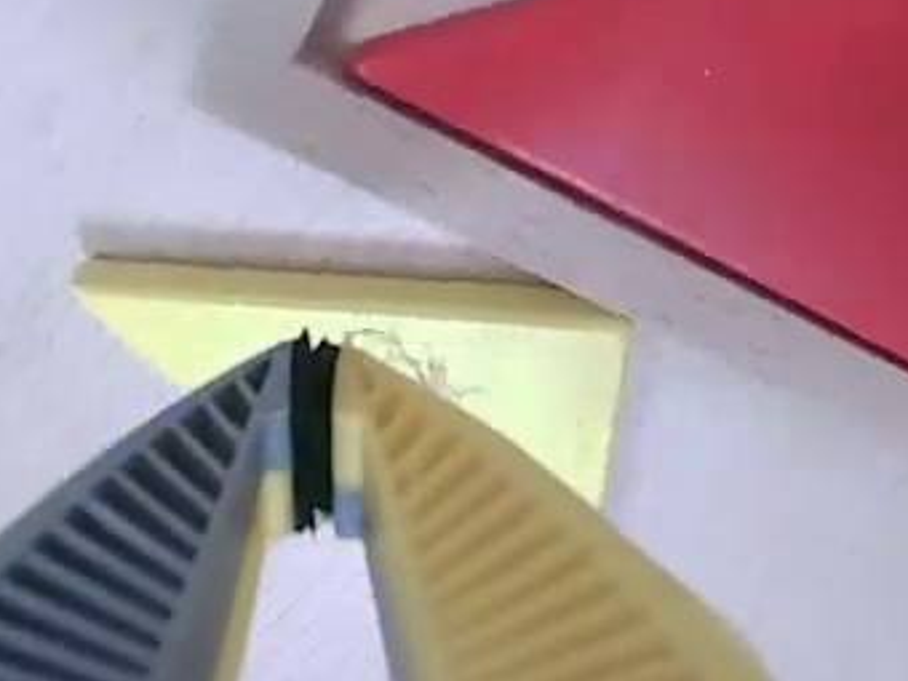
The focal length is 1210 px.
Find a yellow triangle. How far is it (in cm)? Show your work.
Position in the image: (527, 359)
Opposite edges: (91, 259), (618, 407)
Size in the image = sqrt((618 - 91)**2 + (407 - 259)**2) = 547 px
Physical size ~ 6.8 cm
Distance = focal length * physical size / size in the image = 1210 * 6.8 / 547 = 15.0 cm
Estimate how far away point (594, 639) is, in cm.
8.6
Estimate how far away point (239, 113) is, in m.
0.14
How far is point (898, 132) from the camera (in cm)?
13.8
